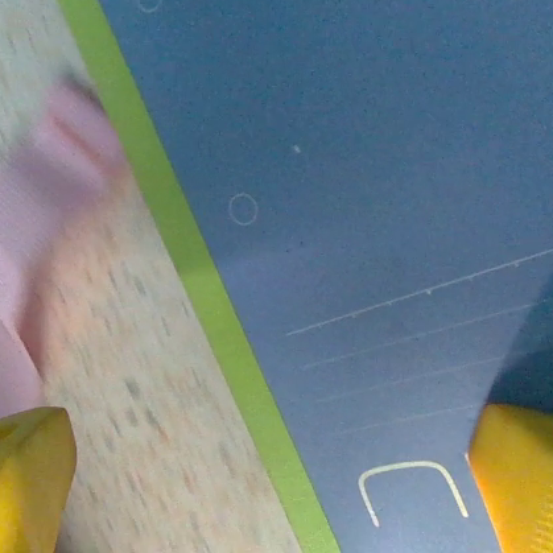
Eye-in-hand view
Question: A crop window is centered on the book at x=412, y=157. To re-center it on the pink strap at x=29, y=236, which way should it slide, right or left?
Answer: Left.

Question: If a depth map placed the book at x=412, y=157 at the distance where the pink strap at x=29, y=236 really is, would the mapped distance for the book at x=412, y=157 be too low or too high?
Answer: Too high.

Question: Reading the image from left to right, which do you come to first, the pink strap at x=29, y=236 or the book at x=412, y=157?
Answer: The pink strap.

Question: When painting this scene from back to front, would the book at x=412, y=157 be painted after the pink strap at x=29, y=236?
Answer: Yes.

